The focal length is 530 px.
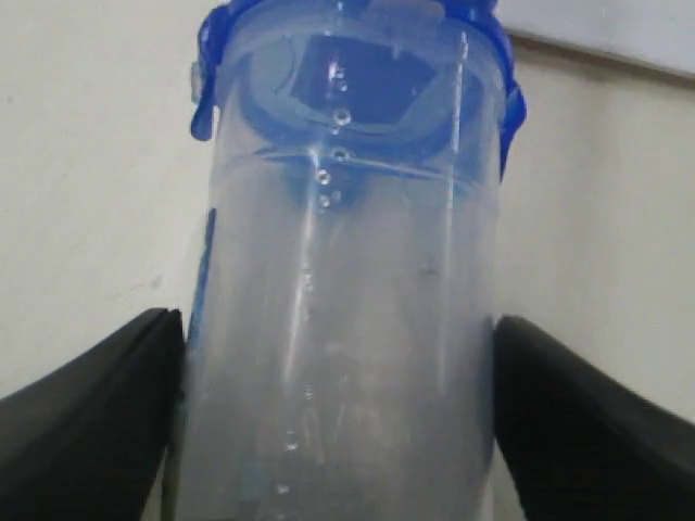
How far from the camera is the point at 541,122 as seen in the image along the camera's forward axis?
195mm

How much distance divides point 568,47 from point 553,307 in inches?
4.23

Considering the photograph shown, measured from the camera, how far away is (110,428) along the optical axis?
8.3cm

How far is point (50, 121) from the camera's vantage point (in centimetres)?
18.2

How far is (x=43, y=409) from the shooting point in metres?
0.073

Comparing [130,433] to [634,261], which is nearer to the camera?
[130,433]

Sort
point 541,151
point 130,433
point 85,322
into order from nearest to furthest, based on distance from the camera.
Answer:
point 130,433 < point 85,322 < point 541,151

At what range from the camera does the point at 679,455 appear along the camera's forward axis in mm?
66

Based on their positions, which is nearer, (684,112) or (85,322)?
(85,322)

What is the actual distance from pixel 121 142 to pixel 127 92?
0.020 metres

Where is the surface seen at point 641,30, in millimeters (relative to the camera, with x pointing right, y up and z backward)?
(117, 82, -214)

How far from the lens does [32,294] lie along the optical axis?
158 millimetres

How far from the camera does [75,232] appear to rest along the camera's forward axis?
167mm

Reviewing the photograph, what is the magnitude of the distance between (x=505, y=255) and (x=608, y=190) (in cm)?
4.7

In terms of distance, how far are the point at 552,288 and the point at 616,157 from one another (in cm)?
5.9

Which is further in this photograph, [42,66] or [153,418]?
[42,66]

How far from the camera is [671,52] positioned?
0.210m

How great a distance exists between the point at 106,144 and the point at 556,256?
0.502 feet

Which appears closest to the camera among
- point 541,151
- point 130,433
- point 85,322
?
point 130,433

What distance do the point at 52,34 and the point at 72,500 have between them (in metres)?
0.181

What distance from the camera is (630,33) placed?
0.213 m

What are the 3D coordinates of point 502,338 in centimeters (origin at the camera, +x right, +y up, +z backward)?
(3.3, -2.1, -11.1)

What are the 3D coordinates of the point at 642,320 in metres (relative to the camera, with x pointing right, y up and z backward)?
(0.092, -0.026, -0.168)
